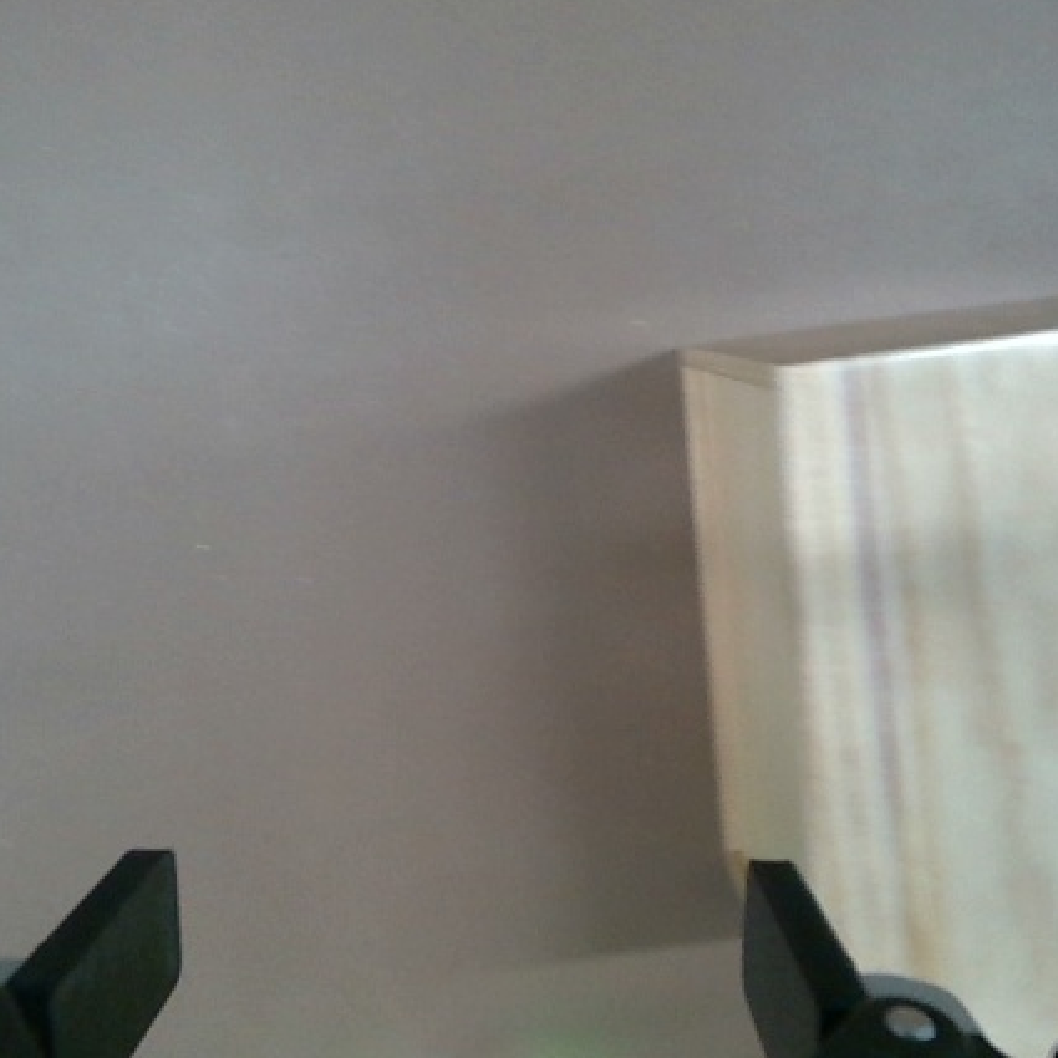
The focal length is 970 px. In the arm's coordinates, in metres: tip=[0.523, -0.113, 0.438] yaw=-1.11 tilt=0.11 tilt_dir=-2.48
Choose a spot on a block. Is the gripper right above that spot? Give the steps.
Block: at (1004, 541)
Going straight down, the gripper lands at: (490, 509)
Offset right in the picture ≈ 0.215 m
Offset up in the picture ≈ 0.015 m, after correcting for the viewing angle (in raw pixels, the point is below the landing spot)
Picture right, in the arm's axes = (cos(yaw), sin(yaw)) = (cos(-1.11), sin(-1.11)) = (0.445, -0.896)
Picture up, in the arm's axes = (-sin(yaw), cos(yaw)) = (0.896, 0.445)
Move = offset right × picture right + offset up × picture up = 0.215 × (0.445, -0.896) + 0.015 × (0.896, 0.445) = (0.109, -0.186) m
Target = tip + move = (0.523, -0.113) + (0.109, -0.186) = (0.632, -0.299) m
Distance to move = √(0.109² + (-0.186)²) = 0.216 m
Lined up (within 0.02 m)? 0.216 ≥ 0.02, so no
